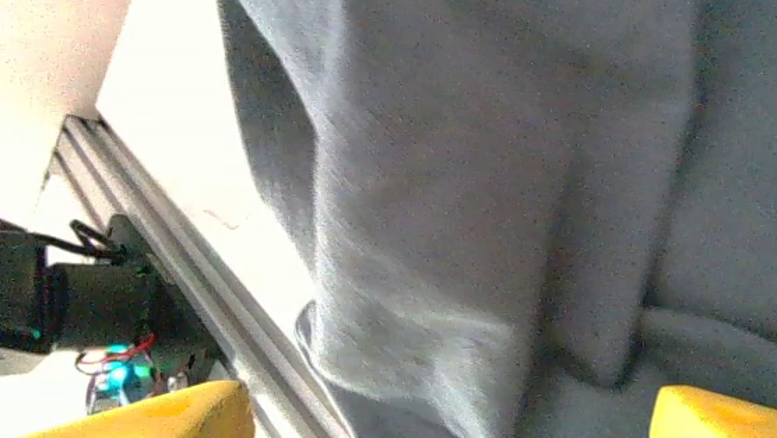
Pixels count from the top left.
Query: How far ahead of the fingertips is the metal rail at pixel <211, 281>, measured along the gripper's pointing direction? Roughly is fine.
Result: Roughly 9 inches
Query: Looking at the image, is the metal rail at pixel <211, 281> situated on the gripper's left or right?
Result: Left
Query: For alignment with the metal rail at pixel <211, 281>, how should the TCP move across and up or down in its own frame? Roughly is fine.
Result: 6 inches left; 5 inches down
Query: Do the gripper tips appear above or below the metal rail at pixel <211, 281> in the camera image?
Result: Below
